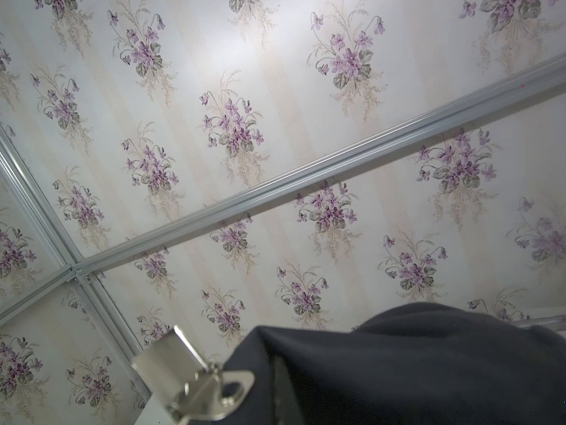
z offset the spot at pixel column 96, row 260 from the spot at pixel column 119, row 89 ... 0.117 m
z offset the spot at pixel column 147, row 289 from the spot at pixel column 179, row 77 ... 0.194 m
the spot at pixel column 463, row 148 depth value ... 0.485 m
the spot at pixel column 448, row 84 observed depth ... 0.456 m
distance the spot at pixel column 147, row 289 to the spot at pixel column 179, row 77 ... 0.499 m
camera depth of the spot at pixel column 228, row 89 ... 0.516 m
